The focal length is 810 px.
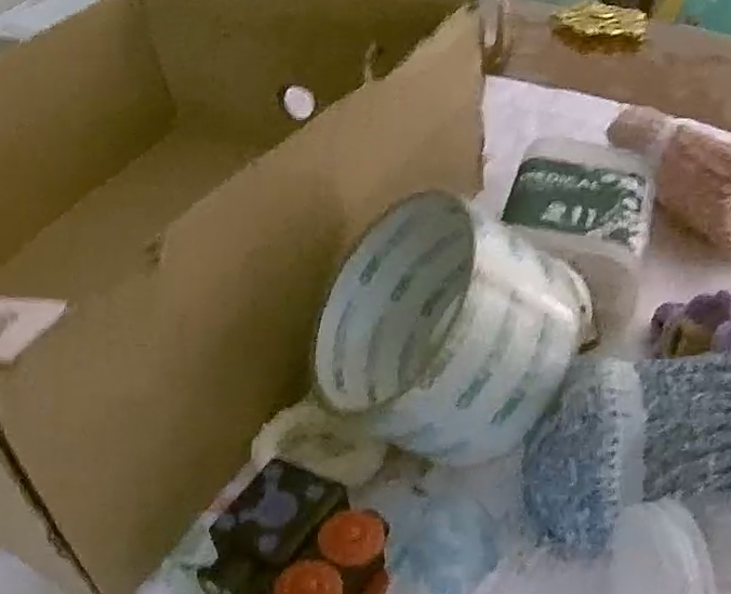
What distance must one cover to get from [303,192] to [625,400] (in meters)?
0.12

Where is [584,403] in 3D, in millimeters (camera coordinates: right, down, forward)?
(65, 29, 230)

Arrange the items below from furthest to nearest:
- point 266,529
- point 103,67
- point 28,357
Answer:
point 103,67
point 266,529
point 28,357

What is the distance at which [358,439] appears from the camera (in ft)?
0.93

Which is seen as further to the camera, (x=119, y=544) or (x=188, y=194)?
(x=188, y=194)

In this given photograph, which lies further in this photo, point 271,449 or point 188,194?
point 188,194

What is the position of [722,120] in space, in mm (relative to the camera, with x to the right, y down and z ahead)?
(229, -121, 477)

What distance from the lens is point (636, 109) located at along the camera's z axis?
1.207 feet

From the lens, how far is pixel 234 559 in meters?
0.23

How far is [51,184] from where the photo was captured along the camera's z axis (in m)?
0.43

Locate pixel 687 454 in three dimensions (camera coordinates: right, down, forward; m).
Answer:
(0.098, 0.044, 0.228)

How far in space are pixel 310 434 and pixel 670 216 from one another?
0.719 ft

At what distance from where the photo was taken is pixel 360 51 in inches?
16.25

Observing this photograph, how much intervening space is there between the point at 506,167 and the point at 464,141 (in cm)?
6.3

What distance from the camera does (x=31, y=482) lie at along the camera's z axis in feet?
0.64

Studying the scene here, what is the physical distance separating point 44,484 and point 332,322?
122 millimetres

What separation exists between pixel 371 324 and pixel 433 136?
0.10m

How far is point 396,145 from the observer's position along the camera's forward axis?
314 millimetres

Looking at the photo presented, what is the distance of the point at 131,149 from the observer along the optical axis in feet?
1.57

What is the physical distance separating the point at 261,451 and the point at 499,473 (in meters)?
0.08

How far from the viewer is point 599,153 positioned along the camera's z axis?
14.11 inches

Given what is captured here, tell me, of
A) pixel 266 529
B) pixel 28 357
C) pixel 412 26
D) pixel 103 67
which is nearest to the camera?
pixel 28 357
